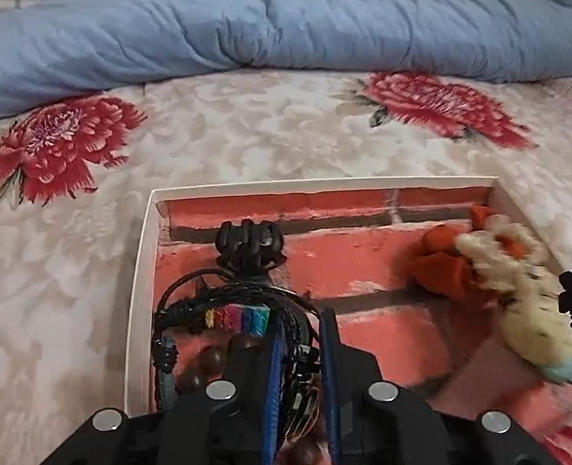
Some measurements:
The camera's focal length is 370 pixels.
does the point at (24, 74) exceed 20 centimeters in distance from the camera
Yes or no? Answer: yes
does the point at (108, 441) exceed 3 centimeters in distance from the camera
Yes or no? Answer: yes
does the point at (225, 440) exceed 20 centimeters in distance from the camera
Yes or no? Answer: no
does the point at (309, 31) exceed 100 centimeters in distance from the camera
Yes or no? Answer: no
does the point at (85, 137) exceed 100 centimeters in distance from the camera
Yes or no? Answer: no
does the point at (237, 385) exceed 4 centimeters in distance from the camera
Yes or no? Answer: yes
